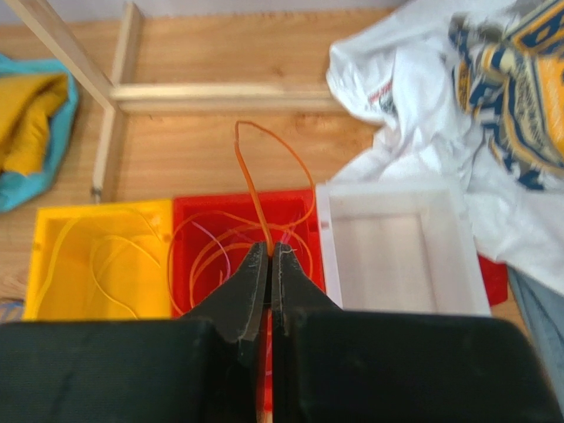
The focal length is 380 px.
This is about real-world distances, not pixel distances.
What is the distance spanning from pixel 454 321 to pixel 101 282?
400 millimetres

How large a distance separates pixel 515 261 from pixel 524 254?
10 millimetres

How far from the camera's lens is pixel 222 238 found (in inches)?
14.62

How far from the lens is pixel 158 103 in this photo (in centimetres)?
41.3

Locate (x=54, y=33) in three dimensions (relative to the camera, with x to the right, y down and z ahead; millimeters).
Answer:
(-186, -146, 300)

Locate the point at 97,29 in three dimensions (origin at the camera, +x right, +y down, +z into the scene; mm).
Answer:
(-235, -233, 470)

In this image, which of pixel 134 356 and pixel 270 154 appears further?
pixel 270 154

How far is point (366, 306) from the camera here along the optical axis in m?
0.364

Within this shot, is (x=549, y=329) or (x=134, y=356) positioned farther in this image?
(x=549, y=329)

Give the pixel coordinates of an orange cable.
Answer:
(249, 180)

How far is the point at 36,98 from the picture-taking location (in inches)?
15.15

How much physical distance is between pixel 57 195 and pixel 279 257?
14.90 inches

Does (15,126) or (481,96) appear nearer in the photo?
(481,96)

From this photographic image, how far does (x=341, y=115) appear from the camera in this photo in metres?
0.424

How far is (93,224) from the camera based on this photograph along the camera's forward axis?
34.1 centimetres

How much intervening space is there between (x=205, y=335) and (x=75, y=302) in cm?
37.0

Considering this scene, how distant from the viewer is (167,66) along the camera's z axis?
0.451 meters

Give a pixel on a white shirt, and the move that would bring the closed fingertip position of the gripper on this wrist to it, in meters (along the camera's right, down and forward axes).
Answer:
(445, 115), offset (0.147, -0.100, 0.182)

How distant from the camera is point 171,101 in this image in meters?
0.409
